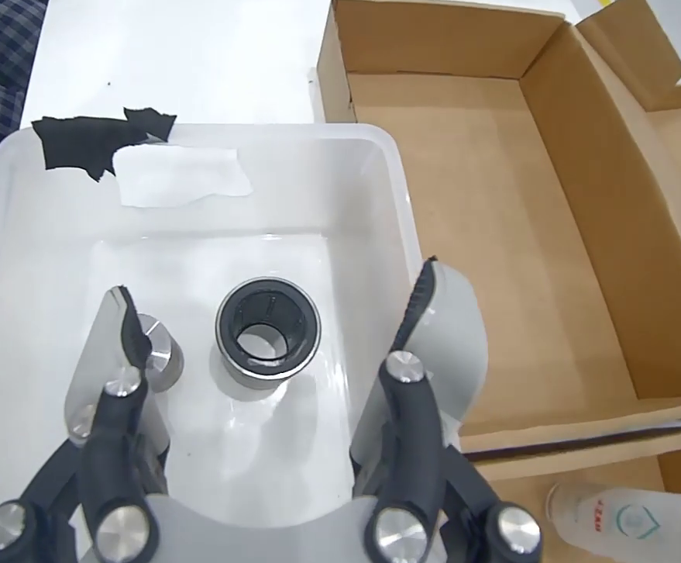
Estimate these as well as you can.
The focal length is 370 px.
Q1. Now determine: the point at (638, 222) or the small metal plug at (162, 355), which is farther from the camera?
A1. the point at (638, 222)

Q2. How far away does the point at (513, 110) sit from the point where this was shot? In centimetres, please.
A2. about 36.8 cm

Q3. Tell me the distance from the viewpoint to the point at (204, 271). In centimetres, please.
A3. about 24.8 cm

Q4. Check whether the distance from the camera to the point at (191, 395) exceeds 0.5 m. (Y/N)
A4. N

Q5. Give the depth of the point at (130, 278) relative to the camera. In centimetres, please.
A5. about 23.4 cm

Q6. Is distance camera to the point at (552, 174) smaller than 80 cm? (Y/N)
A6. Y

